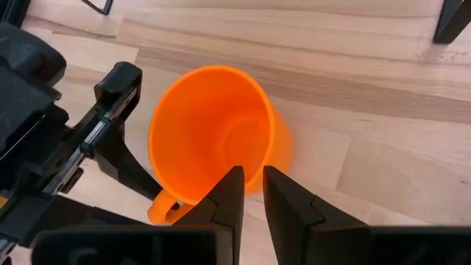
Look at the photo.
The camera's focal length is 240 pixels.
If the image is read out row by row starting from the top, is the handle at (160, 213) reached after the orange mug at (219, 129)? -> Yes.
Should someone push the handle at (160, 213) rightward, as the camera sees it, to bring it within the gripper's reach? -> Yes.
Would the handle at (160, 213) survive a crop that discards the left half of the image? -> No.
